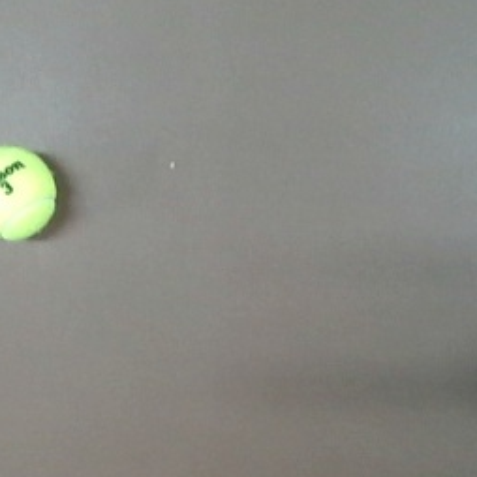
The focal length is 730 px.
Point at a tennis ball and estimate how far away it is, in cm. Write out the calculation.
Pixel: (8, 190)
Edges: (8, 147), (8, 239)
Apparent size = 239 - 147 = 92 px
Real size ~ 6.6 cm
Distance from the camera = focal length * real size / apparent size = 730 * 6.6 / 92 = 52.4 cm
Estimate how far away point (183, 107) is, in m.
0.549
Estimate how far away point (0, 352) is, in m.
0.598
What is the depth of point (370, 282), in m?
0.567
